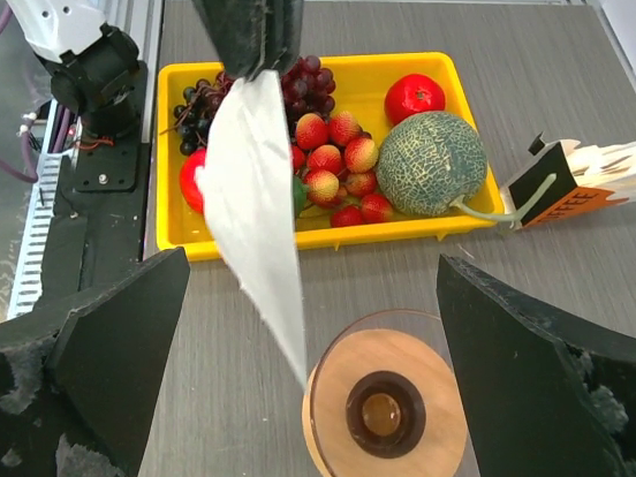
- Are you pointing at the filter at [252, 199] closely enough that the miss is under 3.8 cm? Reply YES or NO.
- YES
- How far do I shift left or right to line up with the dark box at [570, 181]?
- right by 25.4 cm
- By how much, and which way, is the netted melon at [431, 163] off to the side of the gripper?
- right by 11.5 cm
- how far is the dark box at [570, 181] in front of gripper along the direction its pointing
- 22.8 cm
- How far across, left or right, is the dripper at [385, 407] from the jaws?
- right by 5.3 cm
- Let me know the depth of the netted melon at [431, 163].
- 45.0 cm
- How deep is the dripper at [385, 407] relative to the fingertips, in the gripper's pointing direction?
- 2.1 cm
